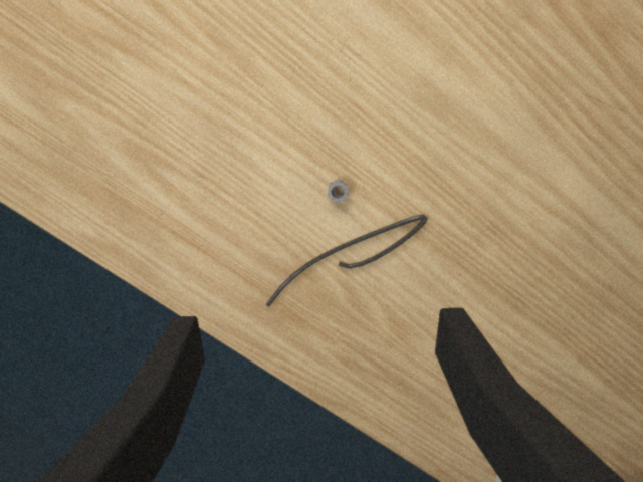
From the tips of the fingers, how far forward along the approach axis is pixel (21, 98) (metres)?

0.323 metres

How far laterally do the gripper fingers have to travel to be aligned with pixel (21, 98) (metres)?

0.288 metres left

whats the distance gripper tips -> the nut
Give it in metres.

0.283 metres

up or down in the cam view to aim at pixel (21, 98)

up

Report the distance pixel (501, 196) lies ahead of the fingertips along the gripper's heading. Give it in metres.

0.266 metres

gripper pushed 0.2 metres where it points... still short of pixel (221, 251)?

yes

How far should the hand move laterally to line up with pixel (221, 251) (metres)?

0.103 metres left

